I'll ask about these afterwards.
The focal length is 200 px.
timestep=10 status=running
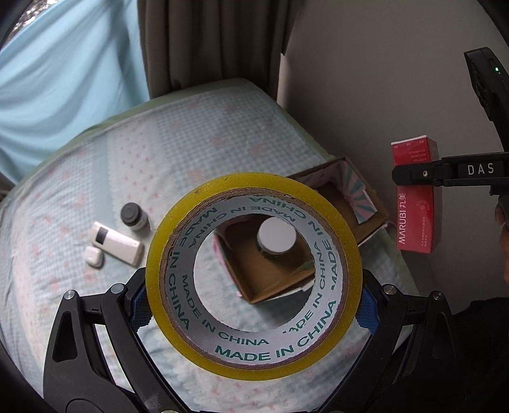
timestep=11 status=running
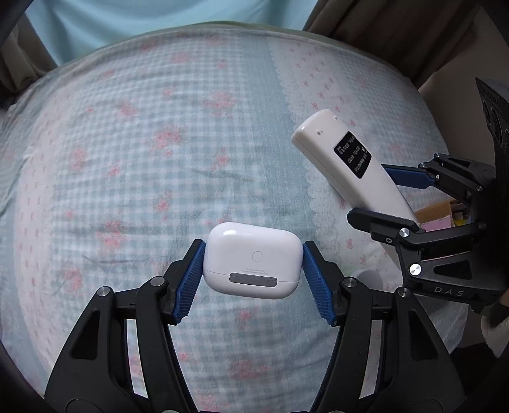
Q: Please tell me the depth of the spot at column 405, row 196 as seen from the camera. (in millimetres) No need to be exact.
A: ~298 millimeters
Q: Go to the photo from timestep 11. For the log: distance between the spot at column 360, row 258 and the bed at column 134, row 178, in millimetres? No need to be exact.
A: ~335 millimeters
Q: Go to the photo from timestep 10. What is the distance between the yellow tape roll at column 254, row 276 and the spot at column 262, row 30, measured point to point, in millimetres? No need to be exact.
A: ~795 millimeters
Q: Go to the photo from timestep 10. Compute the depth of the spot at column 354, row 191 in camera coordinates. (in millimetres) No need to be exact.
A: ~399 millimeters
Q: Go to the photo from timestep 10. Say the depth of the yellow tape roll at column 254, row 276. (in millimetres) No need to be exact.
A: ~339 millimeters
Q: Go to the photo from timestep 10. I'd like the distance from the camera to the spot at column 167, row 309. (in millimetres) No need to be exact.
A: ~72 millimeters
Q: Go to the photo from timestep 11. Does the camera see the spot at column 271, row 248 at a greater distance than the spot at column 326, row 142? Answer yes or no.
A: no
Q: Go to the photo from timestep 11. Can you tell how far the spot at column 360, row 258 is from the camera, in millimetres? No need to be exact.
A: ~246 millimeters
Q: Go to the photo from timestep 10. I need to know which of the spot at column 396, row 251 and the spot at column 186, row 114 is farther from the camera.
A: the spot at column 186, row 114
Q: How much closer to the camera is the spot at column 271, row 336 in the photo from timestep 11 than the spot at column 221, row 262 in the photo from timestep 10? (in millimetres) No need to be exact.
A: 155 millimeters
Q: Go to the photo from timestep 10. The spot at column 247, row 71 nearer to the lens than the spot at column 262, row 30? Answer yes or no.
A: no
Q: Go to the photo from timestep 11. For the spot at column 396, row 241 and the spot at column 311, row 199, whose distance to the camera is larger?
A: the spot at column 311, row 199
